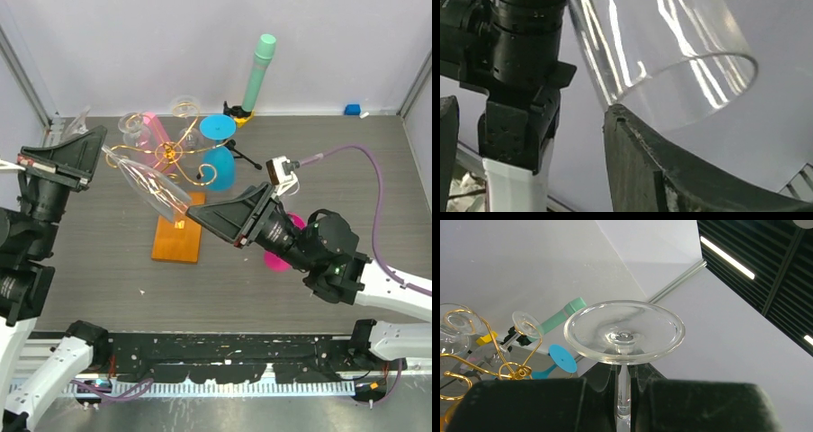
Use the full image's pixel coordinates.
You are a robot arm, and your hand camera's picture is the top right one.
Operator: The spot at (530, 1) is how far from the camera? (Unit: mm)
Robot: 302 millimetres.
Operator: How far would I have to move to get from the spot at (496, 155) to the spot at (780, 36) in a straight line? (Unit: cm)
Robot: Best guess: 48.4 centimetres.
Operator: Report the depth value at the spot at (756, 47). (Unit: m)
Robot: Its depth is about 0.713 metres.
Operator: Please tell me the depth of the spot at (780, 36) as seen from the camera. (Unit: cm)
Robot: Roughly 70.8 centimetres.
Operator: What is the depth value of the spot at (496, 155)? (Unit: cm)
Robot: Looks like 38.9 centimetres.
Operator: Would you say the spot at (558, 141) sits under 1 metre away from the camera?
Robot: Yes
